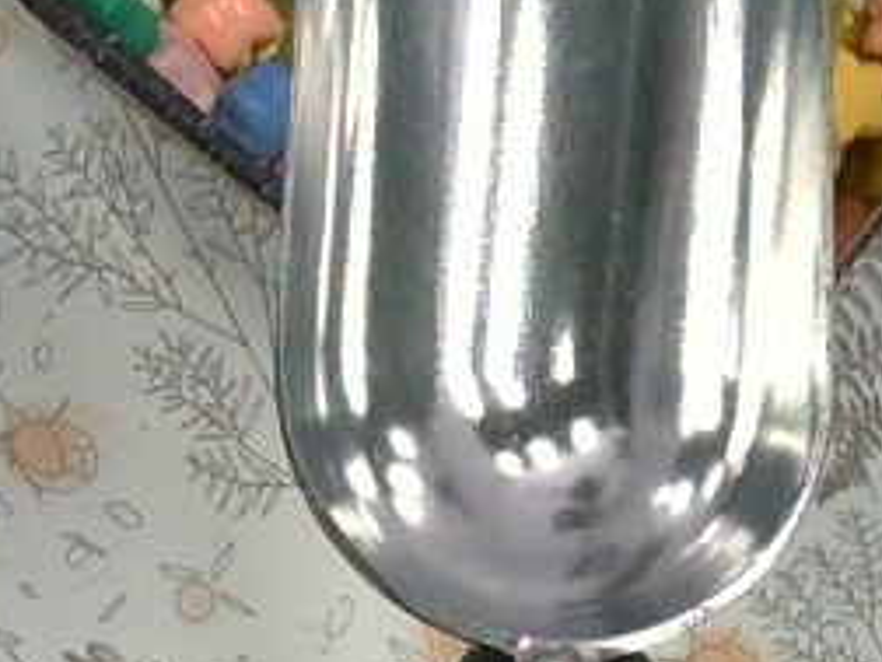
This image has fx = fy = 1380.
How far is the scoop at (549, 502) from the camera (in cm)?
13.8
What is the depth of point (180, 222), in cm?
31.0
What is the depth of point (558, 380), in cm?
13.2
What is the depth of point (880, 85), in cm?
32.5
